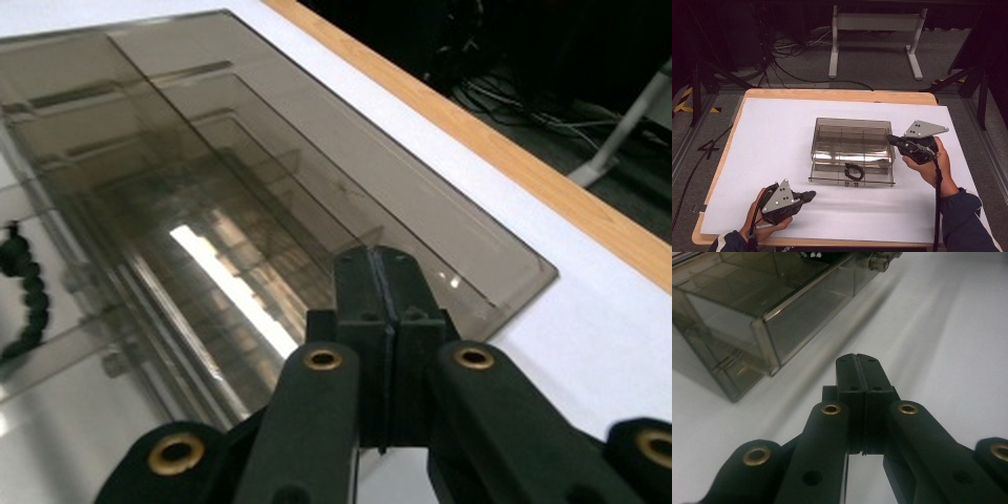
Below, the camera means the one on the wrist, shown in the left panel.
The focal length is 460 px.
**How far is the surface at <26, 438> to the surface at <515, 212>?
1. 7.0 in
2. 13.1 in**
2

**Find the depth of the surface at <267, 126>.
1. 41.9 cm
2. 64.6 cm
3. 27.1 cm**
3

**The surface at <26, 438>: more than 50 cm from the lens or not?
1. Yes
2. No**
2

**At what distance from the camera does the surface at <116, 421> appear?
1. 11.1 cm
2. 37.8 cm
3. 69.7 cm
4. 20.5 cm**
4

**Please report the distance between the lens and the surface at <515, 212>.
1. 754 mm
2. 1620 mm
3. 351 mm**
3

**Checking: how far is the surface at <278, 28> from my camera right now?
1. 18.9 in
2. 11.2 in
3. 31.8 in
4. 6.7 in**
1

